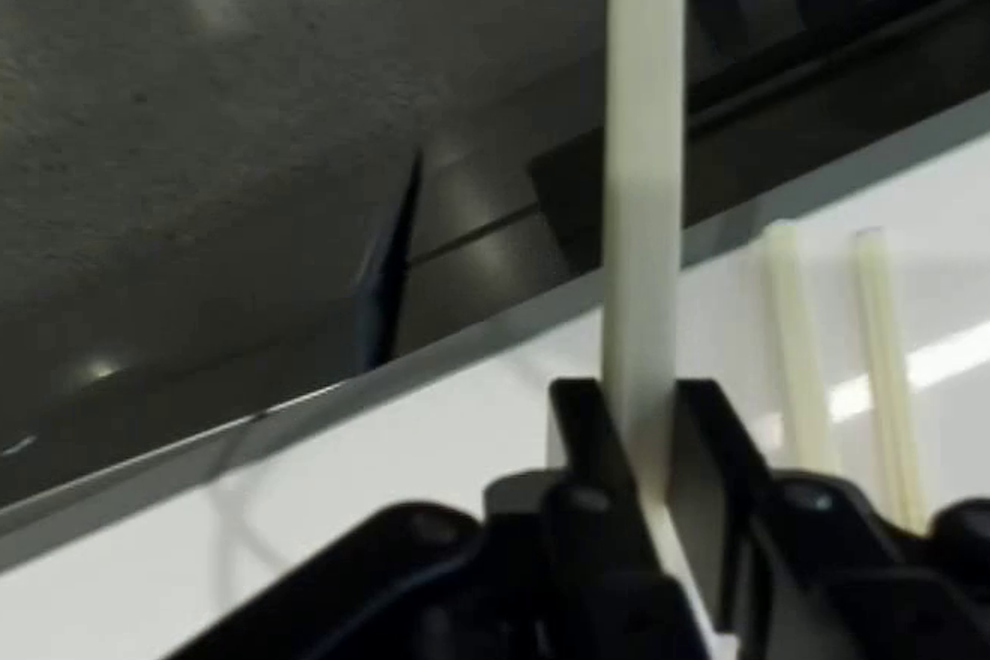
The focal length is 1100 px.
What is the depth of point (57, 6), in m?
1.113
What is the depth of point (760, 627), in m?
0.131
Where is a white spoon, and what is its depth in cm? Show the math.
Position in the image: (643, 115)
Endpoints: (602, 215), (682, 217)
Size in pixels = sqrt((682 - 602)^2 + (217 - 215)^2) = 80 px
Actual size ≈ 1.1 cm
Distance from the camera = focal length * actual size / size in pixels = 1100 * 1.1 / 80 = 15.1 cm
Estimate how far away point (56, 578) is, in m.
0.339
